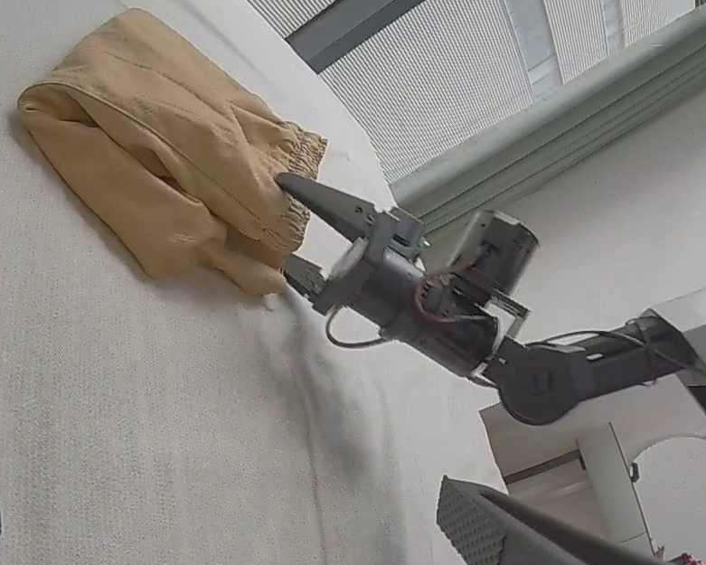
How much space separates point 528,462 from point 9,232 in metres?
2.55

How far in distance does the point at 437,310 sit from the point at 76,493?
285 millimetres

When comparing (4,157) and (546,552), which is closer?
(546,552)

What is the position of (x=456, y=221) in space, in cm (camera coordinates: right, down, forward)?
(45.2, -26.1, 208.0)

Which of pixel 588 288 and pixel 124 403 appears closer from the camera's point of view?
pixel 124 403

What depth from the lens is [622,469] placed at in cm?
201.1

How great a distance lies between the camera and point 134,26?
31.6cm

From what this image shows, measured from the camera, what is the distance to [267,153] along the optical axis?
0.37m

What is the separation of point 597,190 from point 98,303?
214.7 centimetres

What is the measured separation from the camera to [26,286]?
0.600ft

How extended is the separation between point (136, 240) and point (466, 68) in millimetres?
1574

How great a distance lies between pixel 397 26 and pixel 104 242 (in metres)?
1.37

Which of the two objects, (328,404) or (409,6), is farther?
(409,6)

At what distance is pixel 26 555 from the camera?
0.13m

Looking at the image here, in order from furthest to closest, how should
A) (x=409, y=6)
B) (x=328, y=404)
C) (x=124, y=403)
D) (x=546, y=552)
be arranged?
(x=409, y=6) > (x=328, y=404) > (x=124, y=403) > (x=546, y=552)

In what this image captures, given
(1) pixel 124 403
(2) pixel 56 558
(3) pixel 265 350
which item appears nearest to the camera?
(2) pixel 56 558

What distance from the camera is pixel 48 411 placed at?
0.557 ft

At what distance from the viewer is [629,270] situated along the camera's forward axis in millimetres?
1858

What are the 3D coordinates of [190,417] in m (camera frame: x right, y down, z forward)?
(-0.090, 0.079, 0.253)

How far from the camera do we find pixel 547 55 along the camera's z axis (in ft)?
5.31

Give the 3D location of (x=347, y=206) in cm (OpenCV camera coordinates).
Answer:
(-0.3, -5.4, 34.0)

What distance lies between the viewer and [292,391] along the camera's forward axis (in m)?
0.37

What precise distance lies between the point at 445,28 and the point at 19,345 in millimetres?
1550
